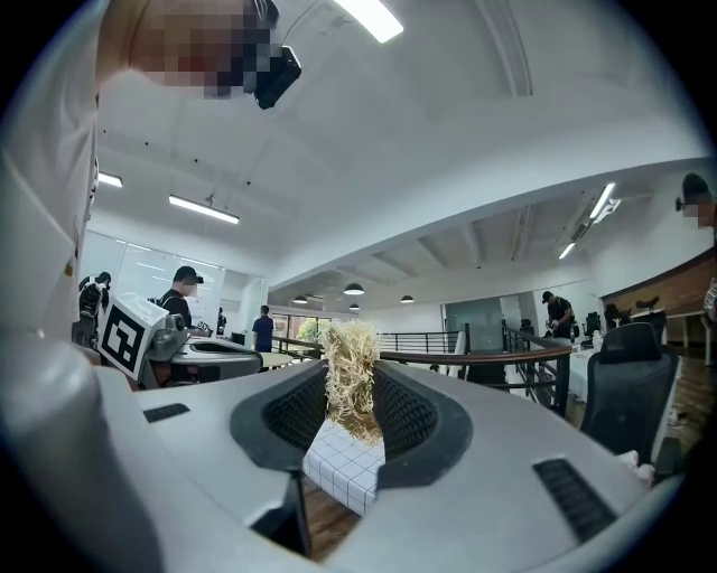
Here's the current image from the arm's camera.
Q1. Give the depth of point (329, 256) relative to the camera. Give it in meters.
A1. approx. 2.45 m

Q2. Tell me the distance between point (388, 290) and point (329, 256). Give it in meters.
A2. approx. 5.61 m

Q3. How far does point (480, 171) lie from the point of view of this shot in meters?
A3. approx. 1.19 m

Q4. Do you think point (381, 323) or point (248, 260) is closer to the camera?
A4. point (248, 260)

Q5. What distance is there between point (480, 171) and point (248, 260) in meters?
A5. approx. 4.38 m

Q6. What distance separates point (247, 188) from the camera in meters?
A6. approx. 2.77 m

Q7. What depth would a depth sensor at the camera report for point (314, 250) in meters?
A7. approx. 2.82 m

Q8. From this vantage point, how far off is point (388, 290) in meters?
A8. approx. 7.67 m

